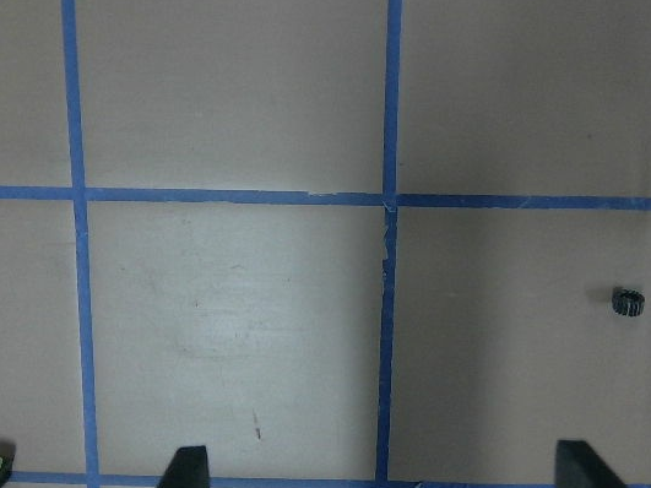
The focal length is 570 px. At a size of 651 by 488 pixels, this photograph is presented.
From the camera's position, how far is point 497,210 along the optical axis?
438 mm

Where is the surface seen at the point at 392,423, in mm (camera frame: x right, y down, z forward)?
(56, 148, 466)

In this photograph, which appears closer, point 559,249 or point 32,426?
point 559,249

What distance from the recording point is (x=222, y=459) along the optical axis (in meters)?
0.474

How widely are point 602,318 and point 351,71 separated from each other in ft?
0.907

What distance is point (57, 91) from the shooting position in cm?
43.2

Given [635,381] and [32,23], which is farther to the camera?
[635,381]

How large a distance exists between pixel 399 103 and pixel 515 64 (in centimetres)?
9.0

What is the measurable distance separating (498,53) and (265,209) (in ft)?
0.688

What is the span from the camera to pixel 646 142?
0.428m

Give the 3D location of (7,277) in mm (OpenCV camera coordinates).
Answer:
(-252, 27, 454)

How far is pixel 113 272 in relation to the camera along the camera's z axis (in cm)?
45.2

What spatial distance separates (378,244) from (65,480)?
0.329 metres

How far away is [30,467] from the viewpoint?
1.570ft

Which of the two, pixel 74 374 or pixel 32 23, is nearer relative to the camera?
pixel 32 23

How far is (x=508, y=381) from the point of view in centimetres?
45.9

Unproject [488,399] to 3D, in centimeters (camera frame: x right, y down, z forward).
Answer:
(13.3, 12.7, 46.1)

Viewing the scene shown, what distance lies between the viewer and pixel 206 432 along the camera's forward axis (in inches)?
18.53

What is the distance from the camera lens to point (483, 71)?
42.3cm

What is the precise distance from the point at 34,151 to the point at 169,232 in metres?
0.118

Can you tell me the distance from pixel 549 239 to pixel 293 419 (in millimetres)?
251
